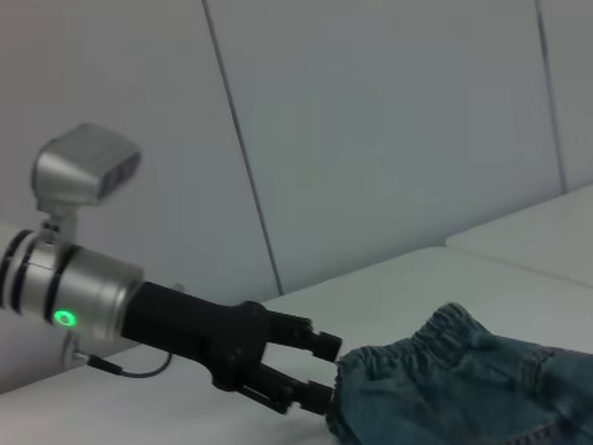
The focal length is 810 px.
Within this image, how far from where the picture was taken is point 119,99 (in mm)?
805

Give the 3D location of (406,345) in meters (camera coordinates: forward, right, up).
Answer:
(0.625, 0.086, -0.096)

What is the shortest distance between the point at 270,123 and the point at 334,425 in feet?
1.28

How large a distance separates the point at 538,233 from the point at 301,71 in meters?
0.32

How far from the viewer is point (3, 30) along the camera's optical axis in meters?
0.76

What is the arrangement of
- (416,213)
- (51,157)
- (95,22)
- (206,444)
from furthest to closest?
(416,213)
(95,22)
(206,444)
(51,157)

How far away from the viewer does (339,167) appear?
0.90 meters

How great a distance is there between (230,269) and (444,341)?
331 mm

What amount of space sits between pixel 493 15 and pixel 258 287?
0.40m

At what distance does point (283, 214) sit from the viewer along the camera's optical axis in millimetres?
890

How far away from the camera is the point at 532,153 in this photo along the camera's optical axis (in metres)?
0.98

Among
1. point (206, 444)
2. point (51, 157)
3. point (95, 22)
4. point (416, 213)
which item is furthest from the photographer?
point (416, 213)

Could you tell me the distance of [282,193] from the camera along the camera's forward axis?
2.901 feet

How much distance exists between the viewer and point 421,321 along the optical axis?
28.74 inches

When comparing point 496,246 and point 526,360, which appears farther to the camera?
point 496,246

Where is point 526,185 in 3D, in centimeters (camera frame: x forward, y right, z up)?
(98.9, 28.1, 4.5)

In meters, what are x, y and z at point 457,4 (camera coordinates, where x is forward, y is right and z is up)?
(0.901, 0.177, 0.239)

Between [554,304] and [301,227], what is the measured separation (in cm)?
30.6

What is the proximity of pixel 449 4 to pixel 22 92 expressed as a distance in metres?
0.46

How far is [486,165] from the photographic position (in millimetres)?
963

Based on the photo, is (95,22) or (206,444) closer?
(206,444)

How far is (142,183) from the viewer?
832 millimetres

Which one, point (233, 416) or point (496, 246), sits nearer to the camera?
point (233, 416)
